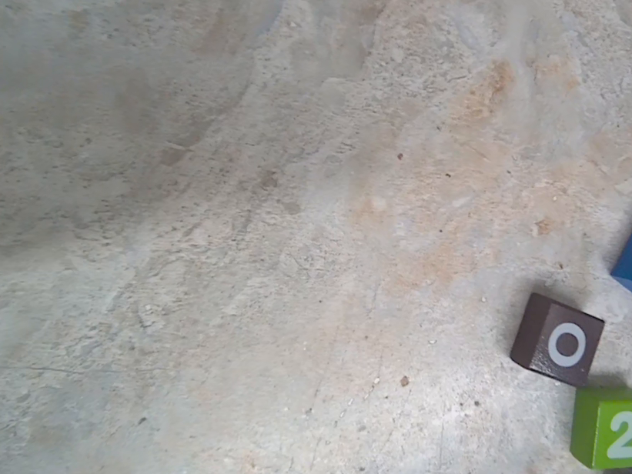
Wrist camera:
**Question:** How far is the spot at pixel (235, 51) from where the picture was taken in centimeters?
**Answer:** 18.6 cm

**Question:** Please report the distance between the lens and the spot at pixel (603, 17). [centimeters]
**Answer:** 20.8 cm

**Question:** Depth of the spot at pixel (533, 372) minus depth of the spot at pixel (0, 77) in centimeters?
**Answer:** 4.5 cm

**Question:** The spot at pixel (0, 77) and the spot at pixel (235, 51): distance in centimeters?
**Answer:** 7.3 cm

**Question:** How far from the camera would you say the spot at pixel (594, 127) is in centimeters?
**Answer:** 21.3 cm

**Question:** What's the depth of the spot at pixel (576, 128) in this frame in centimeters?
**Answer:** 21.2 cm

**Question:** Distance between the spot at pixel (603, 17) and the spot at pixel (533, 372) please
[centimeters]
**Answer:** 14.9 cm

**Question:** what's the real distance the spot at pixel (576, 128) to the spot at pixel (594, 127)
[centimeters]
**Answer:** 0.9 cm

